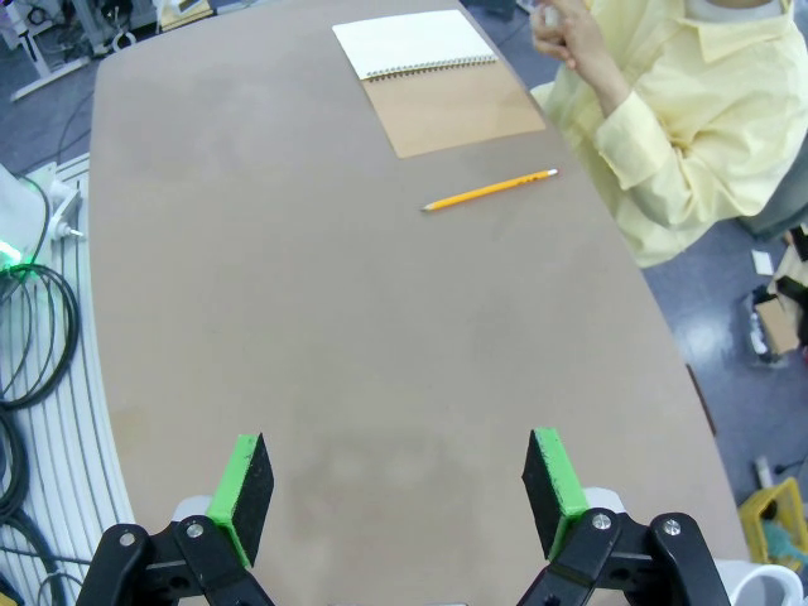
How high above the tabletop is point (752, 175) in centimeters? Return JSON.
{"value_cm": 8.8}
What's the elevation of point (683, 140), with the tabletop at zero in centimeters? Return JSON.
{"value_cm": 5.1}
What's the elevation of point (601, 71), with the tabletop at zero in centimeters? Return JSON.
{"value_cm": 10.2}
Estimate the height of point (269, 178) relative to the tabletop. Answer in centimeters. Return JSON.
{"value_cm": 0.0}
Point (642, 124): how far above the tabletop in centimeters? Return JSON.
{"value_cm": 7.4}
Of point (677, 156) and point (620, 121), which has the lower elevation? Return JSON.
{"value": "point (677, 156)"}
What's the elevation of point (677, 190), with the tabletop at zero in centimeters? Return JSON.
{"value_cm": 2.1}
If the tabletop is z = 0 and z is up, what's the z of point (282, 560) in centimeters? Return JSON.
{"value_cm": 0.0}
